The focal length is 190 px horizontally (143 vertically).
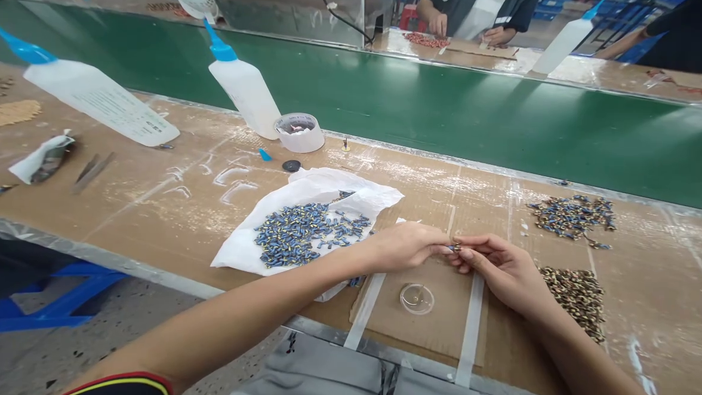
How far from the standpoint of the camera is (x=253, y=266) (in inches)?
10.44

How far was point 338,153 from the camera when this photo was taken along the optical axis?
39.9 centimetres

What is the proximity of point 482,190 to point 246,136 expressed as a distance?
50.7 centimetres

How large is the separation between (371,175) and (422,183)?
9.9 cm

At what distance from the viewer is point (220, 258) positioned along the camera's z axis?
10.64 inches

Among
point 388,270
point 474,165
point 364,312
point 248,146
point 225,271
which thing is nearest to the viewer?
point 388,270

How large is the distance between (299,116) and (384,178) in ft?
0.78

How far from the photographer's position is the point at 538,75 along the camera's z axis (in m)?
0.60

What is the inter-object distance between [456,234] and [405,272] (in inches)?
4.48

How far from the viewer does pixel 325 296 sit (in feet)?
0.81

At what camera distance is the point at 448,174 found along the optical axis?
1.157ft

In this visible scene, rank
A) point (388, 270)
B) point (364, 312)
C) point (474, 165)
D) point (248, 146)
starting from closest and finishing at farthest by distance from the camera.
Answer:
1. point (388, 270)
2. point (364, 312)
3. point (474, 165)
4. point (248, 146)

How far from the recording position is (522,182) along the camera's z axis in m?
0.33

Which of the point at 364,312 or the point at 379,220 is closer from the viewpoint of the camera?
the point at 364,312

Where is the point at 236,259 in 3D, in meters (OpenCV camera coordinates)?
(-0.147, 0.108, 0.268)

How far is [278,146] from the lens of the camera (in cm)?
41.6

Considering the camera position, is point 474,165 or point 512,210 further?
point 474,165

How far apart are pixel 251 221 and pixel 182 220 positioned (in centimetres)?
11.6

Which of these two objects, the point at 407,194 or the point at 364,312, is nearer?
the point at 364,312

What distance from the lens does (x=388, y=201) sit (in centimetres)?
29.1

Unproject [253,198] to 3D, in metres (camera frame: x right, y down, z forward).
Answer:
(-0.162, 0.002, 0.347)

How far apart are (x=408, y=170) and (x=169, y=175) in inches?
17.23

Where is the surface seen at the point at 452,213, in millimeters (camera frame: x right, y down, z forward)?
(176, 36, 305)
